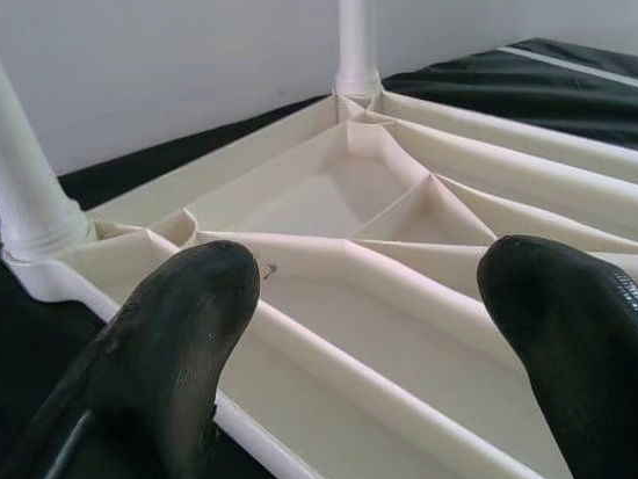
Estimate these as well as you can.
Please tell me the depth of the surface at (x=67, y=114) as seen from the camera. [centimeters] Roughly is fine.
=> 46 centimeters
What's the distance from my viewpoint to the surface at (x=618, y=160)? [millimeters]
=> 359 millimeters
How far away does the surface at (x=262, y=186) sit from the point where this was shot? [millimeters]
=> 377 millimeters
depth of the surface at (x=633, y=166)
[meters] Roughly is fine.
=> 0.35 meters
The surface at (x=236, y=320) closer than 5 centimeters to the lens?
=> no
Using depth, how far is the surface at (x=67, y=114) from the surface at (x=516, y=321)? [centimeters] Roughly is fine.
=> 49 centimeters
